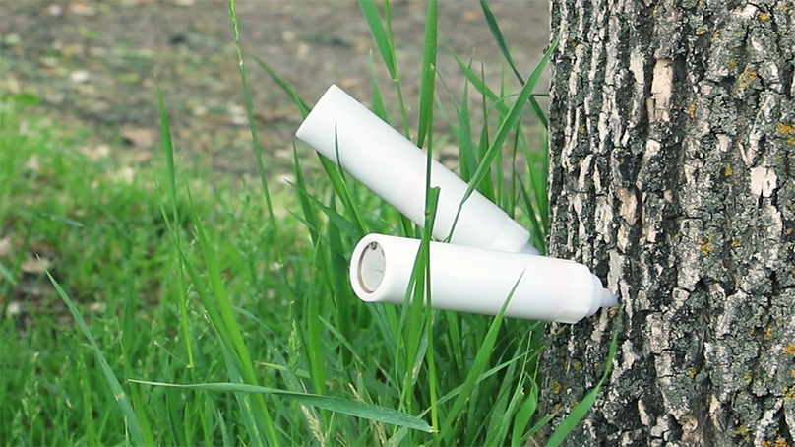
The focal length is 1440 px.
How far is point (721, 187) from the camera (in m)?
0.83
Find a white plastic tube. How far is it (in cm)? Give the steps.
Pixel: (478, 280)
Endpoints: (350, 264), (616, 299)
Size in the image = √((616 − 350)² + (299 − 264)²) = 268 px
Physical size ≈ 15.1 cm
Depth = focal length × physical size / size in the image = 1440 × 15.1 / 268 = 81.1 cm
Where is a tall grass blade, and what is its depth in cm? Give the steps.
Pixel: (314, 401)
Endpoints: (131, 380), (429, 427)
Size in the image = √((429 − 131)² + (427 − 380)²) = 302 px
Physical size ≈ 16.5 cm
Depth = focal length × physical size / size in the image = 1440 × 16.5 / 302 = 78.7 cm
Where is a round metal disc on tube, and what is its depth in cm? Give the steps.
Pixel: (372, 267)
Endpoints: (368, 292), (375, 242)
Size in the image = √((375 − 368)² + (292 − 242)²) = 50 px
Physical size ≈ 2.9 cm
Depth = focal length × physical size / size in the image = 1440 × 2.9 / 50 = 83.5 cm
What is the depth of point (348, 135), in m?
0.86
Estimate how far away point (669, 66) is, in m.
0.83
